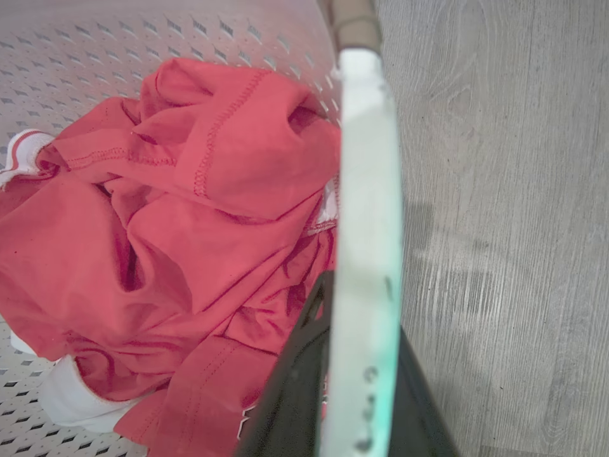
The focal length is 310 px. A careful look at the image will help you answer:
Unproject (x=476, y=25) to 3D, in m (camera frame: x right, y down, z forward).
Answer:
(0.205, -0.245, 0.348)

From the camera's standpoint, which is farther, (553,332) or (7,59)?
(553,332)

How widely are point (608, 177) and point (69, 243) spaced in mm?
485

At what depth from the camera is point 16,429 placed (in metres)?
0.177

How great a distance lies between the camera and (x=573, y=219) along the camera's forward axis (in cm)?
31.5

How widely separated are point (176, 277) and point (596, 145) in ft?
1.436

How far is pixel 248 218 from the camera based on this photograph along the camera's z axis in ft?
0.490

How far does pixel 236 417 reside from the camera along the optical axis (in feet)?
0.500

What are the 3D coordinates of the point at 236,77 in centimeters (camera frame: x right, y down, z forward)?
(-2.8, -6.3, 13.5)

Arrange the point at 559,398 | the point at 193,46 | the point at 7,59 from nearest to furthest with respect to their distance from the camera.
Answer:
1. the point at 193,46
2. the point at 7,59
3. the point at 559,398

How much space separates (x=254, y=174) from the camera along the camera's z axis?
129 millimetres

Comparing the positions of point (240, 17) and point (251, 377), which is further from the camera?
point (251, 377)

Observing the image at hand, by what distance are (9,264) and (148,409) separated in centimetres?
10.9

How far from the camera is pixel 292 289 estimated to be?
17.3 centimetres

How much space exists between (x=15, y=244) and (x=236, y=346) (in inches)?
5.26

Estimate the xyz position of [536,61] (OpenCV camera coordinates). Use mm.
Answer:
(271, -196, 330)

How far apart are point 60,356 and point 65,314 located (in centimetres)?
3.8

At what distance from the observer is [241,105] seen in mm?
128

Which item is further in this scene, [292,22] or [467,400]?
[467,400]

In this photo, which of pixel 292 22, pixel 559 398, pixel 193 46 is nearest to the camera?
pixel 292 22

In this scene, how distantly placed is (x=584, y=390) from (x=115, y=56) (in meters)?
0.506

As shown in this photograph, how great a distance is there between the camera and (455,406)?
32.9 cm

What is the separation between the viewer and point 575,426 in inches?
12.05
